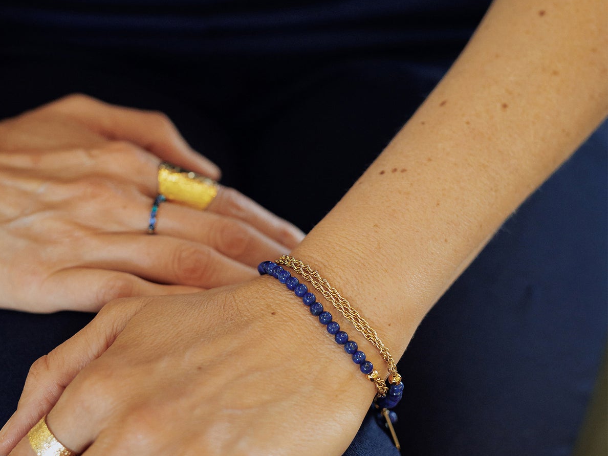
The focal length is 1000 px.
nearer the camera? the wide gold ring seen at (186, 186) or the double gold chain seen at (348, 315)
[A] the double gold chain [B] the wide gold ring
A
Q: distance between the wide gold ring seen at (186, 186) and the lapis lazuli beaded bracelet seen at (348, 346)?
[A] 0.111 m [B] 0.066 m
A
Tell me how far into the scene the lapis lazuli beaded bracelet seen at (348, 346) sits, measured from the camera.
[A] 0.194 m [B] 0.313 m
B
